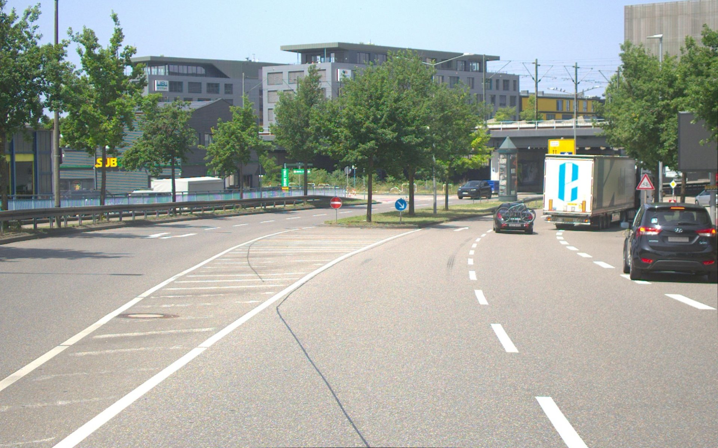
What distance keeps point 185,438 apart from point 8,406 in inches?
71.0

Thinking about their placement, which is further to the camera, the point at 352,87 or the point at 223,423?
the point at 352,87

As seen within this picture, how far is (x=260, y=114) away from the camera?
77.0 m

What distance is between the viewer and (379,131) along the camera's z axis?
201ft

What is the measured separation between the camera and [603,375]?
1139 centimetres

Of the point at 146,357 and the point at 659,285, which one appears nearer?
the point at 146,357

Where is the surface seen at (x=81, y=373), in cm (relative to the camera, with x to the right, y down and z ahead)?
(-239, 133, 1112)

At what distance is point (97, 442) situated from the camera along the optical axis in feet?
26.2

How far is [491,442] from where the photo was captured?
8346 mm

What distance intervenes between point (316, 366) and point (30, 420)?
356 centimetres

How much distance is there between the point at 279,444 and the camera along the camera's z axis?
803 centimetres

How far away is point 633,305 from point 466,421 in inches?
429

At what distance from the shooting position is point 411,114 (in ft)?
206

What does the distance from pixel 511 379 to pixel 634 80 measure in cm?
5216

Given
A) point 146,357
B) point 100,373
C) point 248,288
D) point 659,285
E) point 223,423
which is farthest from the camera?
point 659,285

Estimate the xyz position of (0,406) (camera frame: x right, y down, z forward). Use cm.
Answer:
(-259, 135, 932)

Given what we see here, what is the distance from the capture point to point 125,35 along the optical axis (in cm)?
5279

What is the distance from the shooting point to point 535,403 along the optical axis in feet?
31.8

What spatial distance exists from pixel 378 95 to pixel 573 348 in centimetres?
4975

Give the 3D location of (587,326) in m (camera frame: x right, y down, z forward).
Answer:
(2.89, 1.33, 16.06)

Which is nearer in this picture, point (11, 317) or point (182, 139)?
point (11, 317)

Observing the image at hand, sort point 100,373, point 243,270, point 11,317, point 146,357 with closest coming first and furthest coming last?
point 100,373 → point 146,357 → point 11,317 → point 243,270

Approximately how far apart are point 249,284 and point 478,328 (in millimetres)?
7881
